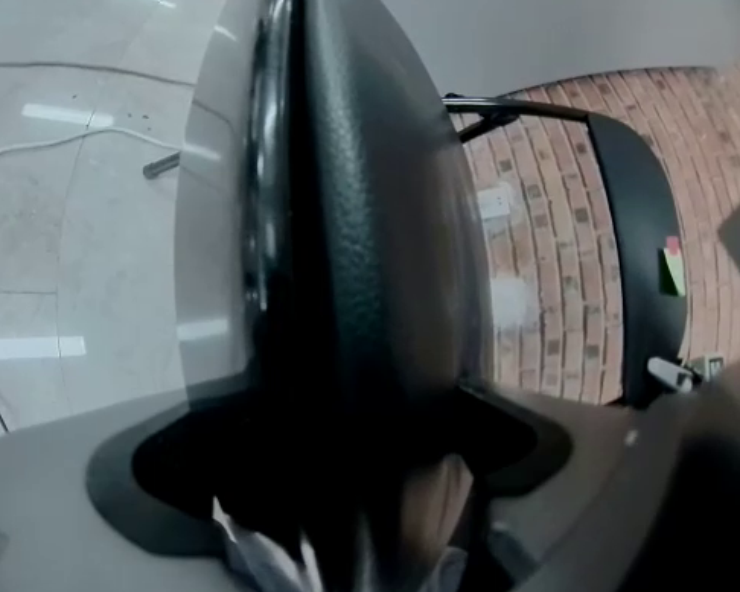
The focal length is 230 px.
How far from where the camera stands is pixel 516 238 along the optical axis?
0.600m

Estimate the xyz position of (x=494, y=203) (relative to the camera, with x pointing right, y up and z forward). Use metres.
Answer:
(0.375, 0.266, 0.620)

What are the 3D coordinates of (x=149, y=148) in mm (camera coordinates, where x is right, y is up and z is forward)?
(-351, 236, 224)

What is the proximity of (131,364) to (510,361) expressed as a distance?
83.9 cm

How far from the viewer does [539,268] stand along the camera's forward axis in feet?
1.888

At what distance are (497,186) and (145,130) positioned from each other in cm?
85.2

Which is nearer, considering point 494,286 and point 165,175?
point 165,175

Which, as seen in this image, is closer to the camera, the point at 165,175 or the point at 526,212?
the point at 165,175

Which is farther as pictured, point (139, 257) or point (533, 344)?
point (533, 344)

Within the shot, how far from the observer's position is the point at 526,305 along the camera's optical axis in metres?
0.602

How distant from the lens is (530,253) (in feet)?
1.921

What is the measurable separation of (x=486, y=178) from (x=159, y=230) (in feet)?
2.675

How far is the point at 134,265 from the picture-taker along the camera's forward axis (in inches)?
8.80

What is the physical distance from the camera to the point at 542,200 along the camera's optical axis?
55.0cm

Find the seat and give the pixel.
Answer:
(363, 218)

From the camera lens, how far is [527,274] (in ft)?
1.952

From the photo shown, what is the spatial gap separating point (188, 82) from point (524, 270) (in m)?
0.932

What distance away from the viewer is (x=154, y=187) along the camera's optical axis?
0.784ft
